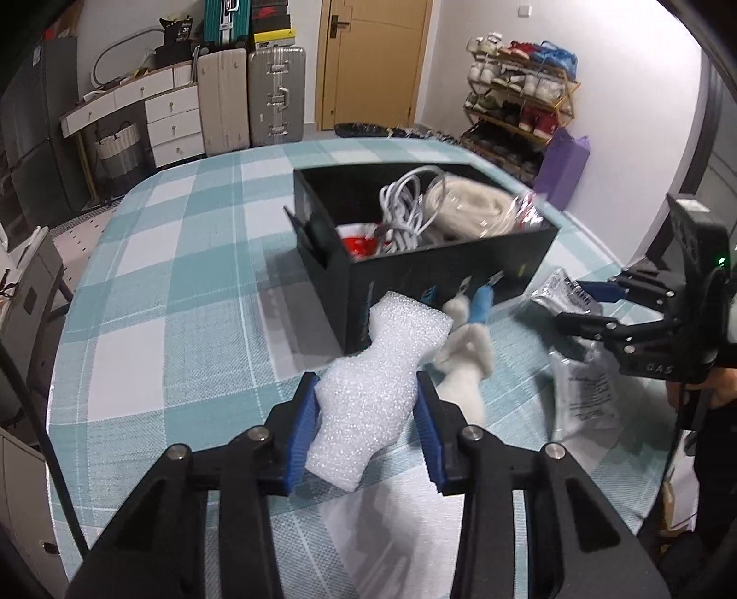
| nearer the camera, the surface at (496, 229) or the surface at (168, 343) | the surface at (168, 343) |
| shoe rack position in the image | (516, 106) |
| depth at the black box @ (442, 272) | 15.1 cm |
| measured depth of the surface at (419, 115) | 217.1 cm |
